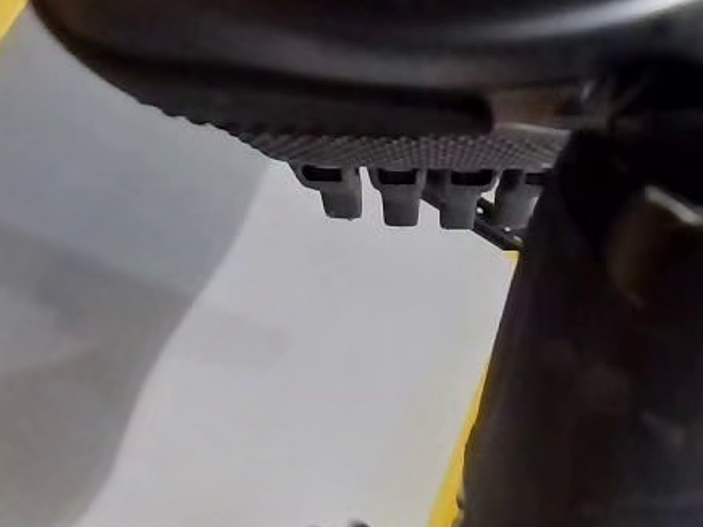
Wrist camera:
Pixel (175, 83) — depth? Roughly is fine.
0.06 meters
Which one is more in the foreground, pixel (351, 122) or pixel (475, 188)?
pixel (351, 122)
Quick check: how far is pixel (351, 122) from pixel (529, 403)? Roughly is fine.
0.04 meters
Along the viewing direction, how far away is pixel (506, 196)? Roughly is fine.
0.11 meters
